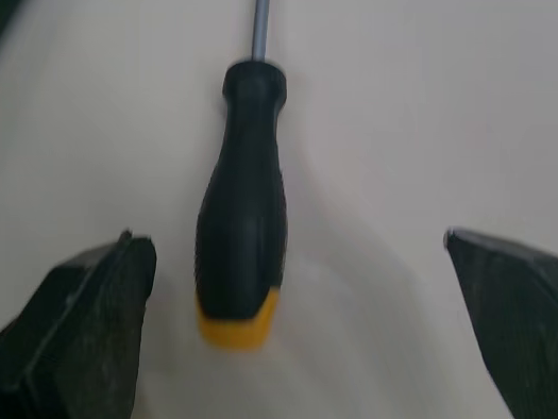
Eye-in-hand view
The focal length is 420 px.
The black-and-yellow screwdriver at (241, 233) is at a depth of 0.10 m.
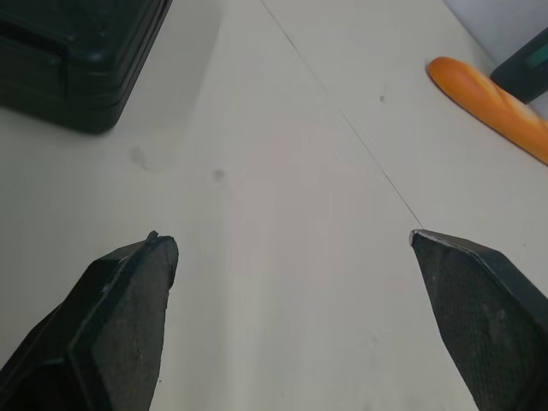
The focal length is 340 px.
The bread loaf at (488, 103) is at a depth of 0.41 m.
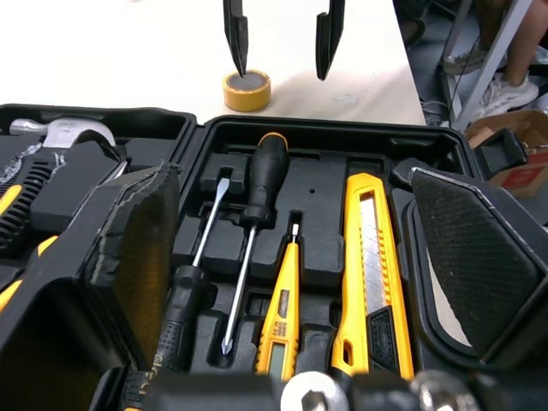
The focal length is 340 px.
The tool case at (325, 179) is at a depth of 0.22 m.
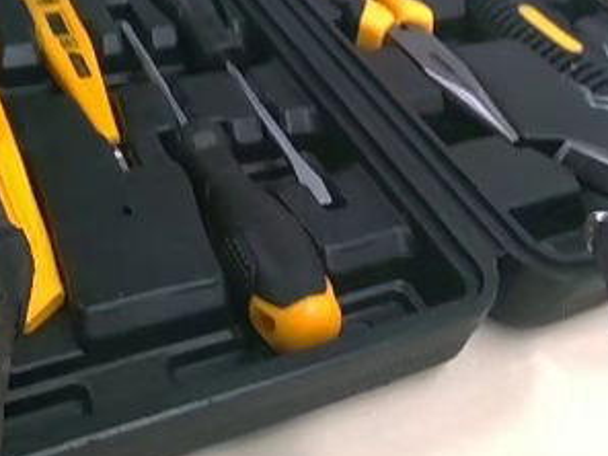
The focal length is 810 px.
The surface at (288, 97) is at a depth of 0.27 m.
